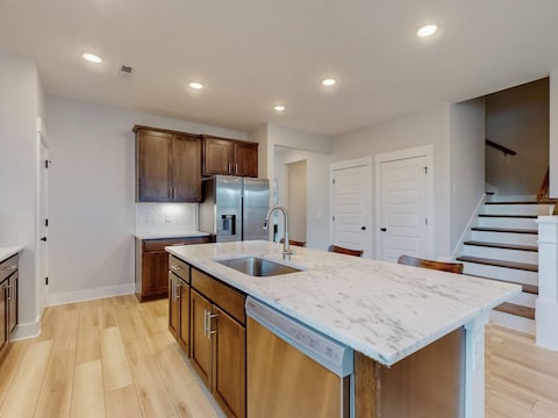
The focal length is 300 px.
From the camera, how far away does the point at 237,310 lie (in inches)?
59.0

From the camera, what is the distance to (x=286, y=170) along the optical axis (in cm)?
781

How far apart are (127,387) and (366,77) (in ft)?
11.4

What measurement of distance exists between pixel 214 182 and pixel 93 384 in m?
2.74

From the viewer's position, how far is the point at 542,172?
5.08 metres

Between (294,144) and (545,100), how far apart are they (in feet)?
13.8

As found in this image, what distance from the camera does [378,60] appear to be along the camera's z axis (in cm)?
281

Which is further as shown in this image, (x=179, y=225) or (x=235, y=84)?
(x=179, y=225)

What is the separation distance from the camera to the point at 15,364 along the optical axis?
7.91 ft

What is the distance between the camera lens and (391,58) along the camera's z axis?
276 centimetres

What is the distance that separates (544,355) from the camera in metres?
2.47

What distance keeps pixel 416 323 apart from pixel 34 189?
3357 mm

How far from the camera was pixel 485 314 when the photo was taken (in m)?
1.15

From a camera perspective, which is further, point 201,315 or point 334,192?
point 334,192

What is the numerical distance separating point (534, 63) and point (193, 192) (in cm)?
423

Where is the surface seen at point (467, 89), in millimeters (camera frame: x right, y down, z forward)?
(2194, -1381, 3448)

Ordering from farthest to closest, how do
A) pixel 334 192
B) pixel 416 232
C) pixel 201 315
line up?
pixel 334 192, pixel 416 232, pixel 201 315

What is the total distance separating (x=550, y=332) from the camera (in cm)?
259

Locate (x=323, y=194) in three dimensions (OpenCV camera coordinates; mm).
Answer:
(902, -289, 6011)

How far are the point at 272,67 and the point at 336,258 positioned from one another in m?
2.01

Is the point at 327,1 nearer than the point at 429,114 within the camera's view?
Yes

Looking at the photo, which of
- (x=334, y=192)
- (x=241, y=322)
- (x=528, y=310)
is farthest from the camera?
(x=334, y=192)

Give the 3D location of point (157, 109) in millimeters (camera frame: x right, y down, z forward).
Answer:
(-1695, -1391, 4269)
